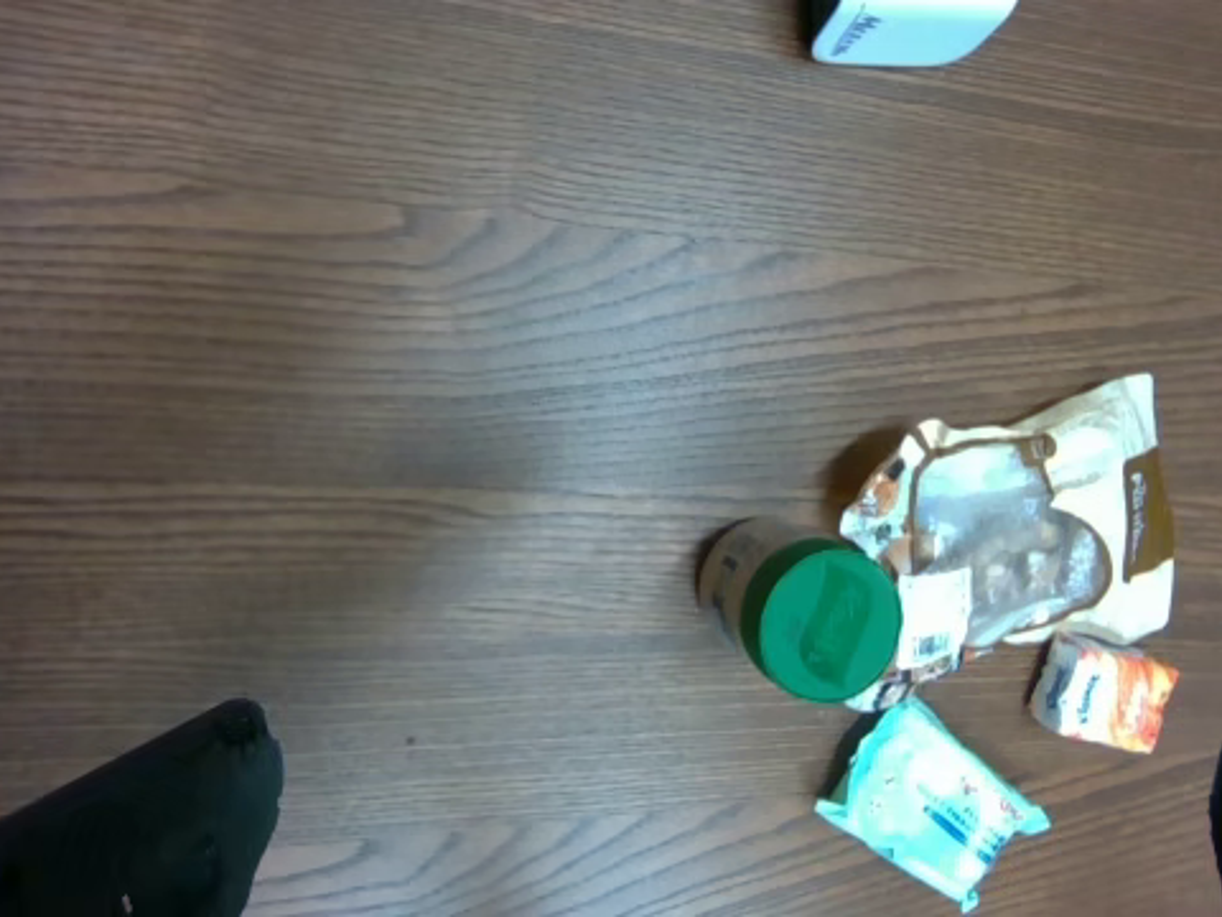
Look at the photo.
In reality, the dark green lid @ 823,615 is 0.07 meters wide.
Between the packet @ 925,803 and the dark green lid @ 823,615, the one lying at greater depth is the packet.
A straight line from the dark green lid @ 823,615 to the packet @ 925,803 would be 0.17 meters long.
